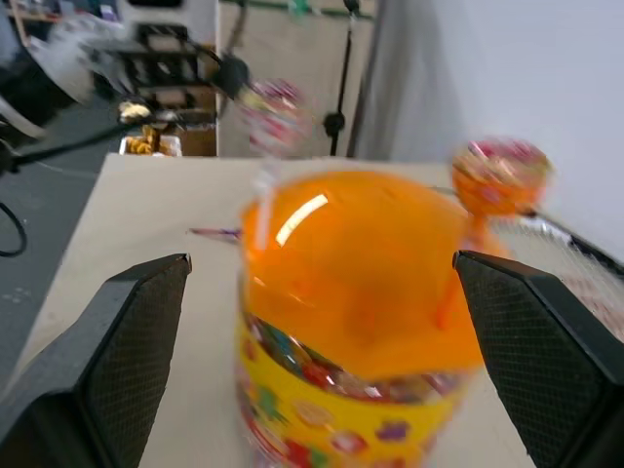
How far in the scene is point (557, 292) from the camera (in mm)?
71

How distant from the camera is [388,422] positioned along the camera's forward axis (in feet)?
0.634

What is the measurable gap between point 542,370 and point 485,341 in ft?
0.066

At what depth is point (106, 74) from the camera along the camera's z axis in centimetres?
26.9

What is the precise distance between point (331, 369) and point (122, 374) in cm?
12.6

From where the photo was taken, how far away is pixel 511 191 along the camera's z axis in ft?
0.433

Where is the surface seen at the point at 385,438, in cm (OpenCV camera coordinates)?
(4.3, 11.1, 20.3)

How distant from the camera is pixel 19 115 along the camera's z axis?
1.051ft

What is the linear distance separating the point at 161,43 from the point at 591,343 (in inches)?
11.01

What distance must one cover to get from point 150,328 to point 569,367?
0.249ft

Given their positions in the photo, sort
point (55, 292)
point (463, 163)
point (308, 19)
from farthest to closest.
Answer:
1. point (308, 19)
2. point (55, 292)
3. point (463, 163)

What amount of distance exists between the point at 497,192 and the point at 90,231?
0.493 meters

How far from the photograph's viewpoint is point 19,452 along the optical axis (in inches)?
2.08

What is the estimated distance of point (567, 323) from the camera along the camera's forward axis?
6.4 cm

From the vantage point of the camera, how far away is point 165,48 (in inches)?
10.06

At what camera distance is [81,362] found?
5.8 centimetres

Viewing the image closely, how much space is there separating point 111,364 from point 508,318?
0.247 feet

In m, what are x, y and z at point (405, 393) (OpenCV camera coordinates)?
(0.047, 0.076, 0.179)

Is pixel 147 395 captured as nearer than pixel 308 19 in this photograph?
Yes

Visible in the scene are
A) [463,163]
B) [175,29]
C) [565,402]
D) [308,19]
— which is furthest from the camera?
[308,19]

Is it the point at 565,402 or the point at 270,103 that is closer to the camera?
the point at 565,402

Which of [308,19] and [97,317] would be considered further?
[308,19]

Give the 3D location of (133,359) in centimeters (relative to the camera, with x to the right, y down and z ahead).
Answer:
(-3.1, 2.3, 6.9)
